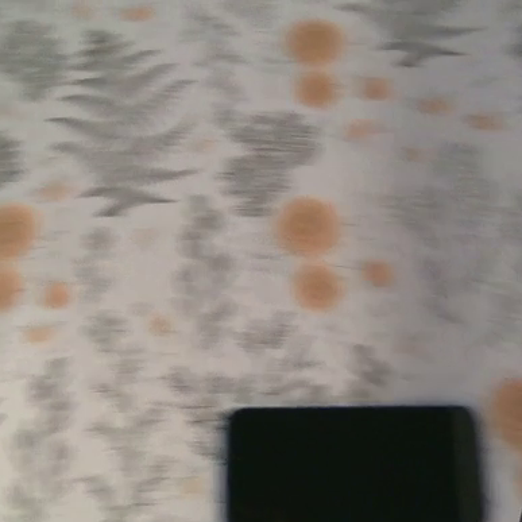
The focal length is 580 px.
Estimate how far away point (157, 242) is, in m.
0.371
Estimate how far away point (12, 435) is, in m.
0.339
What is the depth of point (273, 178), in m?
0.382
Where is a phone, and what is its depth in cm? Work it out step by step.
Position in the image: (339, 471)
Edges: (226, 474), (481, 469)
Size in the image = sqrt((481 - 226)**2 + (474 - 469)**2) = 255 px
Physical size ~ 14.1 cm
Depth = focal length * physical size / size in the image = 580 * 14.1 / 255 = 32.1 cm
